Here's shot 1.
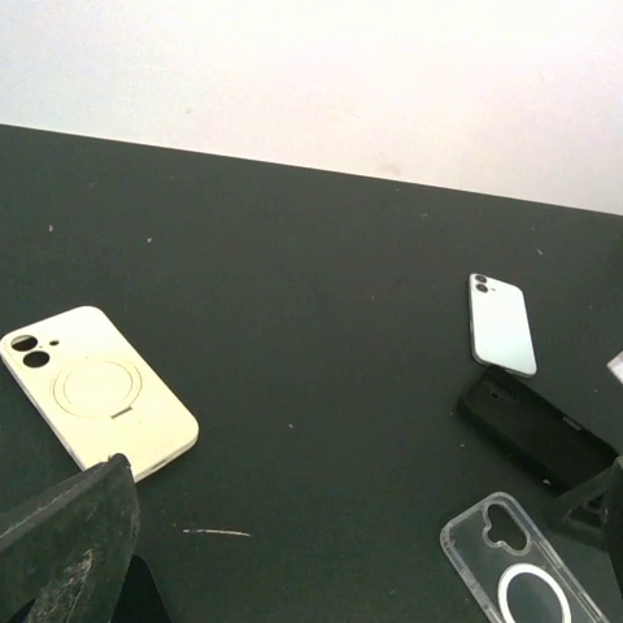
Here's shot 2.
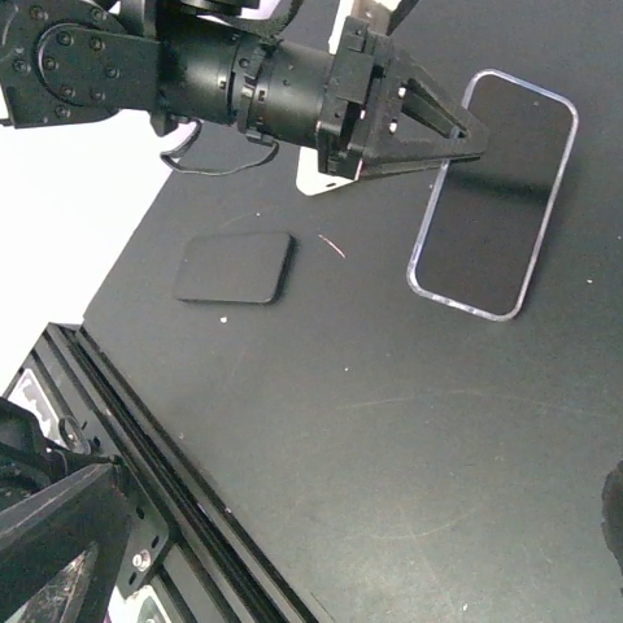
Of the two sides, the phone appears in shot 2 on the right.
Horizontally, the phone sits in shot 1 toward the left.
